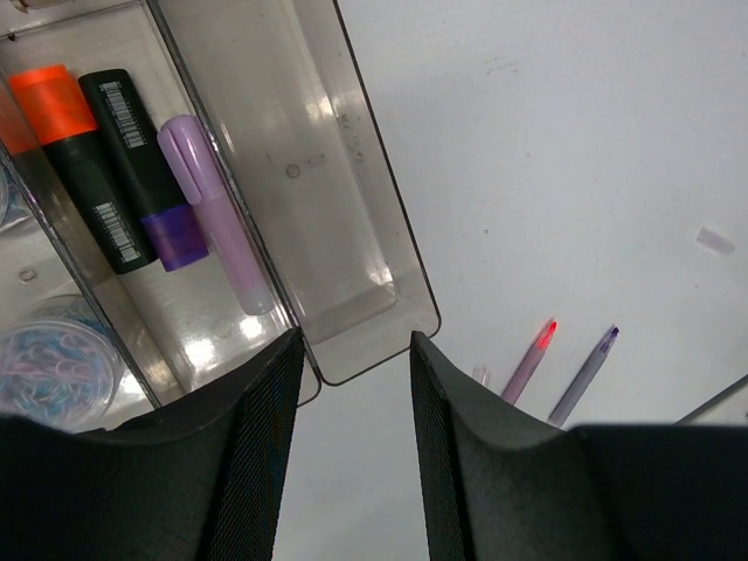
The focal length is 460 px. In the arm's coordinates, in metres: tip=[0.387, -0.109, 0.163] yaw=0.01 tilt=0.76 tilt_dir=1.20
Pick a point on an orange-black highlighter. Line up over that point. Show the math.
Orange-black highlighter: at (70, 140)
Where the gripper would land: (284, 266)
Offset right in the picture ≈ -0.107 m
Offset up in the picture ≈ 0.071 m
Picture right, in the arm's axes = (cos(yaw), sin(yaw)) = (cos(0.01), sin(0.01)) = (1.000, 0.010)
Picture up, in the arm's axes = (-sin(yaw), cos(yaw)) = (-0.010, 1.000)
Move = offset right × picture right + offset up × picture up = -0.107 × (1.000, 0.010) + 0.071 × (-0.010, 1.000) = (-0.108, 0.070) m
Target = tip + move = (0.387, -0.109) + (-0.108, 0.070) = (0.279, -0.039) m
Distance to move = √((-0.108)² + 0.070²) = 0.129 m
Lined up before the move (within 0.02 m)? 0.129 ≥ 0.02, so no
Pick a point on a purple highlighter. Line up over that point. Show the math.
Purple highlighter: at (216, 210)
Where the gripper would land: (284, 266)
Offset right in the picture ≈ -0.041 m
Offset up in the picture ≈ 0.036 m
Picture right, in the arm's axes = (cos(yaw), sin(yaw)) = (cos(0.01), sin(0.01)) = (1.000, 0.010)
Picture up, in the arm's axes = (-sin(yaw), cos(yaw)) = (-0.010, 1.000)
Move = offset right × picture right + offset up × picture up = -0.041 × (1.000, 0.010) + 0.036 × (-0.010, 1.000) = (-0.041, 0.036) m
Target = tip + move = (0.387, -0.109) + (-0.041, 0.036) = (0.346, -0.073) m
Distance to move = √((-0.041)² + 0.036²) = 0.055 m
Lined up before the move (within 0.02 m)? 0.055 ≥ 0.02, so no
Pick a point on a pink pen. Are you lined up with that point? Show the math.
Pink pen: at (528, 357)
Where the gripper would land: (284, 266)
Offset right in the picture ≈ 0.197 m
Offset up in the picture ≈ -0.083 m
Picture right, in the arm's axes = (cos(yaw), sin(yaw)) = (cos(0.01), sin(0.01)) = (1.000, 0.010)
Picture up, in the arm's axes = (-sin(yaw), cos(yaw)) = (-0.010, 1.000)
Move = offset right × picture right + offset up × picture up = 0.197 × (1.000, 0.010) + (-0.083) × (-0.010, 1.000) = (0.198, -0.081) m
Target = tip + move = (0.387, -0.109) + (0.198, -0.081) = (0.585, -0.190) m
Distance to move = √(0.198² + (-0.081)²) = 0.214 m
Lined up (within 0.02 m)? 0.214 ≥ 0.02, so no
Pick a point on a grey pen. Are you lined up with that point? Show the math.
Grey pen: at (584, 367)
Where the gripper would land: (284, 266)
Offset right in the picture ≈ 0.260 m
Offset up in the picture ≈ -0.101 m
Picture right, in the arm's axes = (cos(yaw), sin(yaw)) = (cos(0.01), sin(0.01)) = (1.000, 0.010)
Picture up, in the arm's axes = (-sin(yaw), cos(yaw)) = (-0.010, 1.000)
Move = offset right × picture right + offset up × picture up = 0.260 × (1.000, 0.010) + (-0.101) × (-0.010, 1.000) = (0.261, -0.098) m
Target = tip + move = (0.387, -0.109) + (0.261, -0.098) = (0.648, -0.207) m
Distance to move = √(0.261² + (-0.098)²) = 0.279 m
Lined up (within 0.02 m)? 0.279 ≥ 0.02, so no
